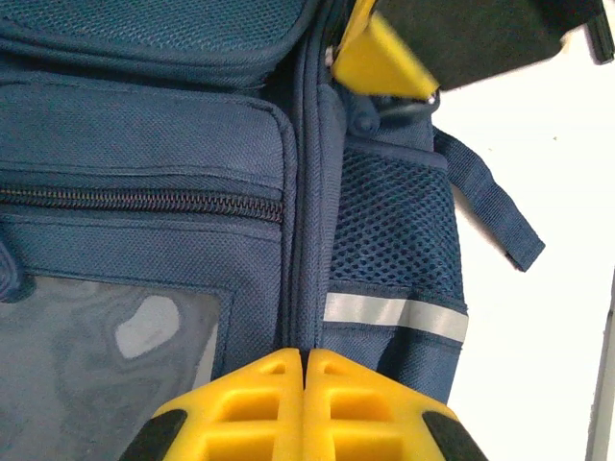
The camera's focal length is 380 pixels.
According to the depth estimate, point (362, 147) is 161 mm from the camera.
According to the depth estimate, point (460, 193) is 237 mm from the camera.
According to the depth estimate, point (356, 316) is 142 mm from the camera.
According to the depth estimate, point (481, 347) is 225 mm from the camera.
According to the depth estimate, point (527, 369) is 228 mm from the camera.
